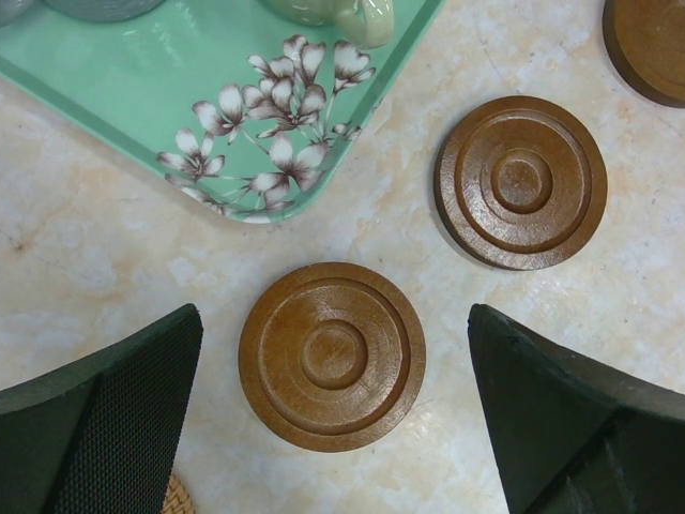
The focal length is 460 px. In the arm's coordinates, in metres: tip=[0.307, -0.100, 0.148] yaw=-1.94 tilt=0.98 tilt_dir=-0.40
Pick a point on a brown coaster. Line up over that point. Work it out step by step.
Brown coaster: at (331, 350)
Spot straight below the gripper: (324, 312)
Error right in the image ≈ 0.005 m
Error up in the image ≈ -0.023 m
Image right, in the arm's axes = (cos(yaw), sin(yaw)) = (cos(-1.94), sin(-1.94)) = (-0.361, -0.933)
Image up, in the arm's axes = (-sin(yaw), cos(yaw)) = (0.933, -0.361)
Move = error right × image right + error up × image up = 0.005 × (-0.361, -0.933) + (-0.023) × (0.933, -0.361) = (-0.023, 0.004) m
New position = tip + move = (0.307, -0.100) + (-0.023, 0.004) = (0.284, -0.096) m
Length of the move = √((-0.023)² + 0.004²) = 0.023 m
Lined up already (within 0.02 m)? 0.023 ≥ 0.02, so no
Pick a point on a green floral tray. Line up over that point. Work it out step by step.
Green floral tray: at (233, 95)
Spot straight below the gripper: (324, 312)
Error right in the image ≈ -0.056 m
Error up in the image ≈ 0.130 m
Image right, in the arm's axes = (cos(yaw), sin(yaw)) = (cos(-1.94), sin(-1.94)) = (-0.361, -0.933)
Image up, in the arm's axes = (-sin(yaw), cos(yaw)) = (0.933, -0.361)
Move = error right × image right + error up × image up = -0.056 × (-0.361, -0.933) + 0.130 × (0.933, -0.361) = (0.142, 0.005) m
New position = tip + move = (0.307, -0.100) + (0.142, 0.005) = (0.449, -0.095) m
Length of the move = √(0.142² + 0.005²) = 0.142 m
Lined up already (within 0.02 m)? 0.142 ≥ 0.02, so no
